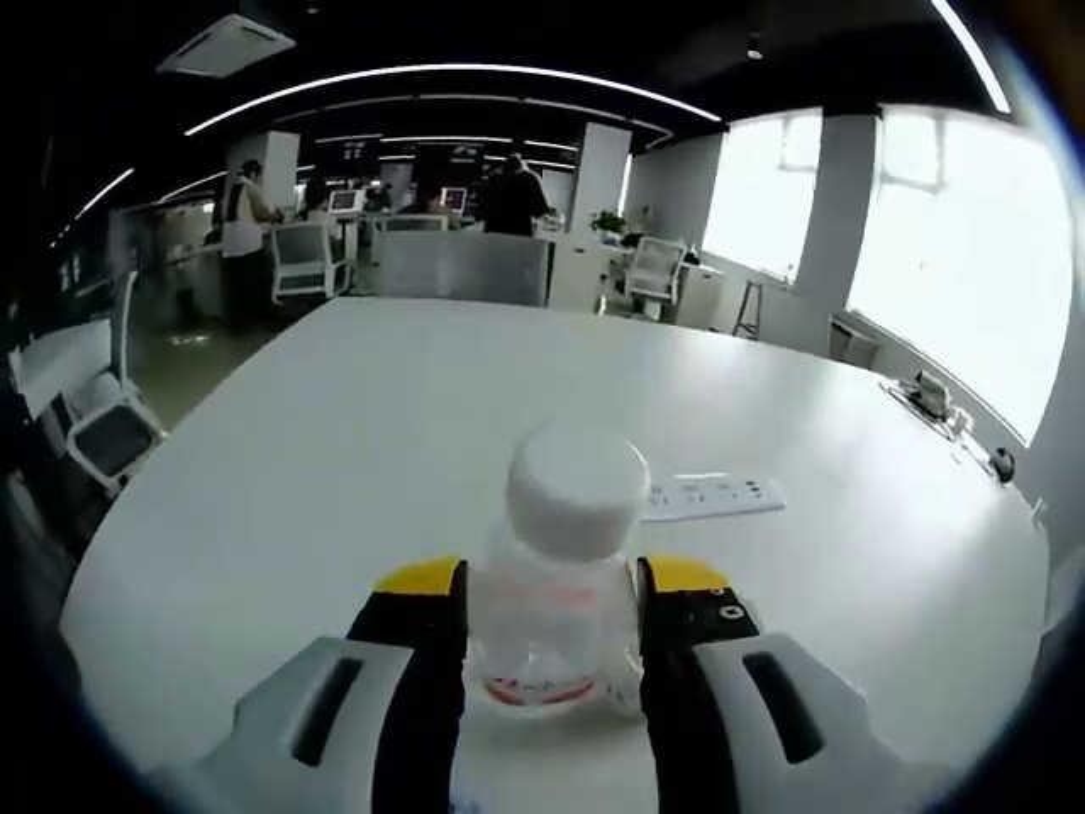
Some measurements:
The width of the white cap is 1.2 inches.
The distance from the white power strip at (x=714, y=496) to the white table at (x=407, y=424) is 13.0 inches.
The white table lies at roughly 14.3 inches from the camera.
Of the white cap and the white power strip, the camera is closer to the white cap.
